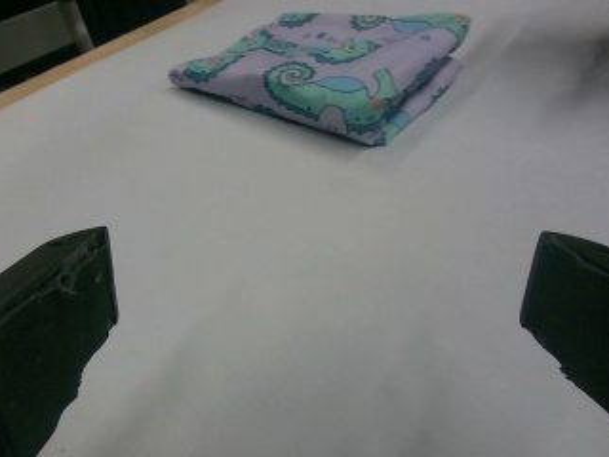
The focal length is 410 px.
What depth does the camera see the cloth at x=333, y=61 at?

303mm

Could you figure out which of pixel x=231, y=198 and pixel x=48, y=96 is farther away?

pixel x=48, y=96

Which is nearer to the camera, would you say: pixel x=480, y=389 or pixel x=126, y=143?

pixel x=480, y=389

